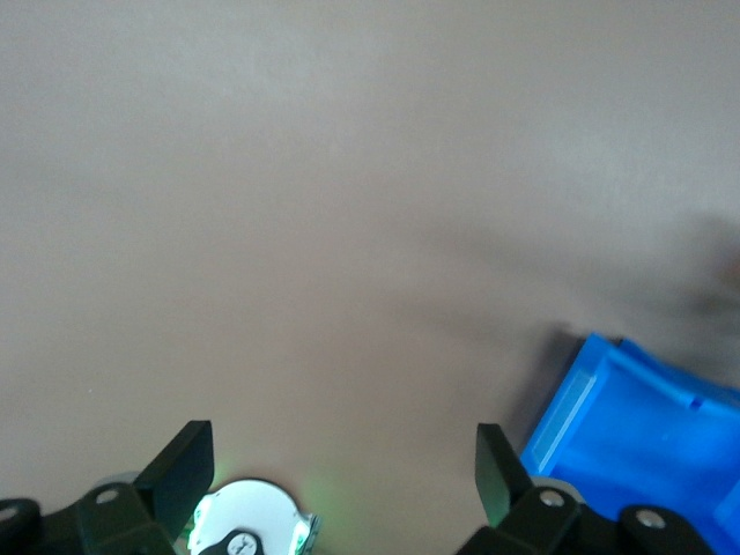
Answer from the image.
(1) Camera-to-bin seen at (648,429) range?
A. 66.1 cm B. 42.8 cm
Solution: A. 66.1 cm
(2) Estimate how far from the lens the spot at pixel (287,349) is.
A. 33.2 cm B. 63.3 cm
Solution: B. 63.3 cm
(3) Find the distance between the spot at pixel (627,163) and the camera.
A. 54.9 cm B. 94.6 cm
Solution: A. 54.9 cm
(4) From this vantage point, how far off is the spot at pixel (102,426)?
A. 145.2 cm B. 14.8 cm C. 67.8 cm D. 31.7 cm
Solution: C. 67.8 cm
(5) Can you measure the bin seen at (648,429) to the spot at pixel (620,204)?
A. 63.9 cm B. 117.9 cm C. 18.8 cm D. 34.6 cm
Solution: D. 34.6 cm
